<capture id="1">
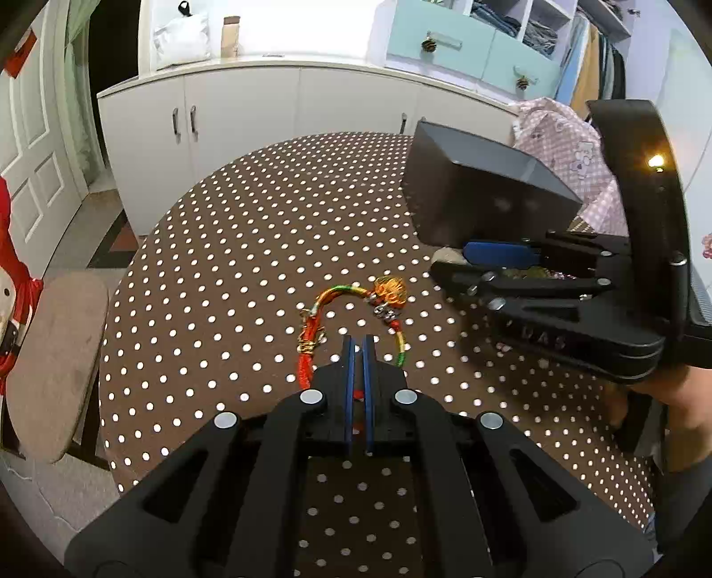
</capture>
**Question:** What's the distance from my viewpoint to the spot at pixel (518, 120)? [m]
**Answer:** 0.768 metres

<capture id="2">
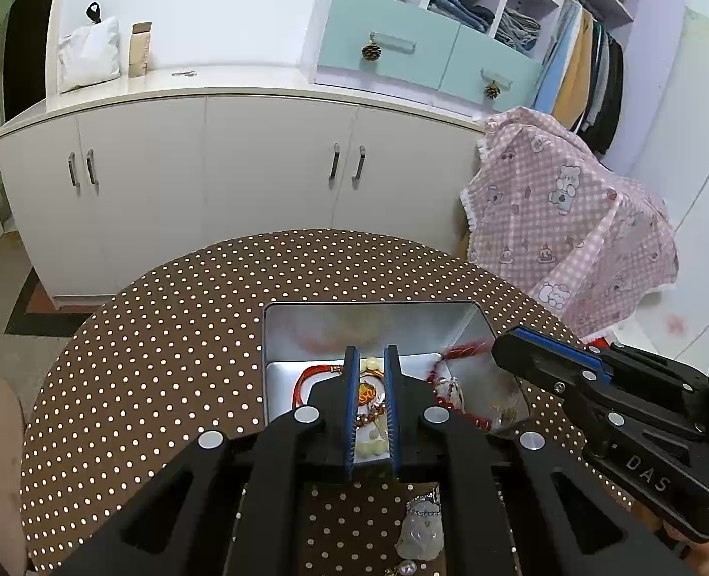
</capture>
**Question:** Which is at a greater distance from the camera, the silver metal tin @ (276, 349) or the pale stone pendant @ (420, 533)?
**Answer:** The silver metal tin

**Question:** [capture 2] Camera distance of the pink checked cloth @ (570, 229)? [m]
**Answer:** 0.617 metres

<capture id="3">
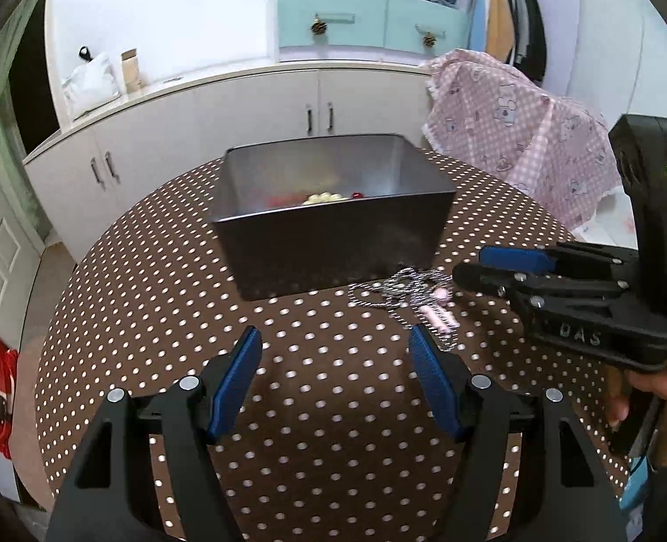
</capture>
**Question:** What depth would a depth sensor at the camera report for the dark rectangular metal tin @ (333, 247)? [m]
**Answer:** 0.152 metres

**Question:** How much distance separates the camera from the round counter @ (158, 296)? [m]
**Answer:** 0.169 metres

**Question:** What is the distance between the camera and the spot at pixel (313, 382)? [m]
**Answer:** 0.139 metres

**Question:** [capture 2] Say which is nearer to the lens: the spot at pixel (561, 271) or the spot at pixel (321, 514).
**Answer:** The spot at pixel (321, 514)

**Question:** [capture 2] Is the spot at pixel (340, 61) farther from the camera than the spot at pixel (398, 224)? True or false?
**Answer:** False

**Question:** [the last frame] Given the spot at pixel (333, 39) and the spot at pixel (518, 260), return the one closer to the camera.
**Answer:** The spot at pixel (518, 260)

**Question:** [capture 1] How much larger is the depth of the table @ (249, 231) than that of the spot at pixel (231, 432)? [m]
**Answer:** 0.119 metres

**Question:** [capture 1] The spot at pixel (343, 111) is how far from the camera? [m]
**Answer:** 0.741 metres

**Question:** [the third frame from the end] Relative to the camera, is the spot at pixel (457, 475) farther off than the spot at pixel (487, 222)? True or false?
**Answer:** False

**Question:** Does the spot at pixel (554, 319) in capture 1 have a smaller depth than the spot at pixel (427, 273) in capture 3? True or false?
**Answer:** True

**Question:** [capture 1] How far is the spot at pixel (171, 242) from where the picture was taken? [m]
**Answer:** 0.159 metres

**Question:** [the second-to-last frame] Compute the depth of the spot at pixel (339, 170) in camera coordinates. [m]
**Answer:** 0.789 metres

